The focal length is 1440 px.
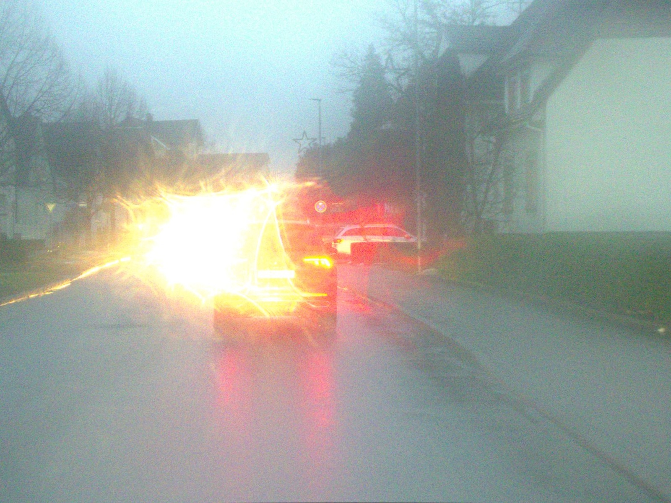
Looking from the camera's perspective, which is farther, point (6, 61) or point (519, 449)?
point (6, 61)

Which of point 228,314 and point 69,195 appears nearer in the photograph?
point 228,314

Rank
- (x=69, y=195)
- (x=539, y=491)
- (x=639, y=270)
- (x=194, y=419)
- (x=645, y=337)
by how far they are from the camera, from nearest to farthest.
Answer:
1. (x=539, y=491)
2. (x=194, y=419)
3. (x=645, y=337)
4. (x=639, y=270)
5. (x=69, y=195)

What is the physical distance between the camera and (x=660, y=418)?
11.3 m

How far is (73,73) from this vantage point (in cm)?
5102

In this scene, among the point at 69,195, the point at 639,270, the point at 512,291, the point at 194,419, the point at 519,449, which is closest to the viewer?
the point at 519,449

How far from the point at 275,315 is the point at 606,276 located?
5182mm

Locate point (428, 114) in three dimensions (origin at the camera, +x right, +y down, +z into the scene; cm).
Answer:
(295, -432, 4536)

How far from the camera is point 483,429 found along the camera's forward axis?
1116 centimetres

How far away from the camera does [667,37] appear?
42.0m

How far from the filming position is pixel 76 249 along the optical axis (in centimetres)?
6480

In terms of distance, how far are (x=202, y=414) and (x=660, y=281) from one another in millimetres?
8495

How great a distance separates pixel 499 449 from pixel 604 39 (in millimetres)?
33492

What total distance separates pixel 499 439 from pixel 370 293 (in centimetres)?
938

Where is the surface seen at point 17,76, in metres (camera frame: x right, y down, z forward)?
(-11.20, -6.15, 50.71)

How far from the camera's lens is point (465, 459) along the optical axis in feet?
32.2

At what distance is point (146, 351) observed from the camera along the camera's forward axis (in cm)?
1802

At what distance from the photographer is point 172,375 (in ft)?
49.3

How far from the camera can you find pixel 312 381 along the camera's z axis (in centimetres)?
2000

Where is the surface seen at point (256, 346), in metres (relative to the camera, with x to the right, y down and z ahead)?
(-1.09, 1.30, 19.92)

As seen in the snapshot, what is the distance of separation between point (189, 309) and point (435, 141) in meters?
23.5

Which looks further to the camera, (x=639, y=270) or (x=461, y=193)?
(x=461, y=193)

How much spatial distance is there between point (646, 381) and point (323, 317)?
7.32 metres
